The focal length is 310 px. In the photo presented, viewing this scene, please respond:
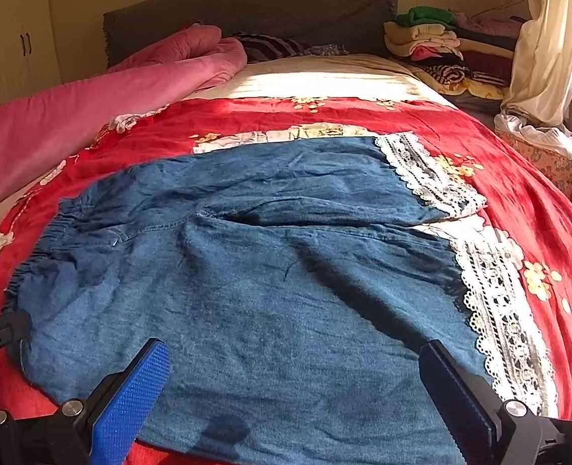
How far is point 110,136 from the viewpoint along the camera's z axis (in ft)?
1.939

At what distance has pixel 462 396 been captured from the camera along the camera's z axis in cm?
6.9

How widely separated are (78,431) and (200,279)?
0.182m

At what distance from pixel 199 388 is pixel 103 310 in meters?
0.111

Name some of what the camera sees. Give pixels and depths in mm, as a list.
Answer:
- pink quilt [47, 143]: 539 mm

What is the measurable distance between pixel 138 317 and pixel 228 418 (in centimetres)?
10.8

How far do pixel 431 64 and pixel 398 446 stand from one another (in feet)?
5.744

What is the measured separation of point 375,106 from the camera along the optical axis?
62.5 centimetres

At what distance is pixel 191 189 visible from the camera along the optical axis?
1.088ft

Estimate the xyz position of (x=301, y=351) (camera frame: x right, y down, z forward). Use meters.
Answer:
(0.009, 0.076, 0.187)

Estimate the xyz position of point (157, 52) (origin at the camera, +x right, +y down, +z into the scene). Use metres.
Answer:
(-0.609, -0.862, 1.189)

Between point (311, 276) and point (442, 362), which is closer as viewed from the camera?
point (442, 362)

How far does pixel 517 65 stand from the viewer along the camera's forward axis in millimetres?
1164

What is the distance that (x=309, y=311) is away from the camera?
0.210m

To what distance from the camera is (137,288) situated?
9.14 inches

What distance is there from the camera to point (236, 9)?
169.4cm

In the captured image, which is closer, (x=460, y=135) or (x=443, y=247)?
(x=443, y=247)

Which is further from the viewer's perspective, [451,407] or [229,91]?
[229,91]
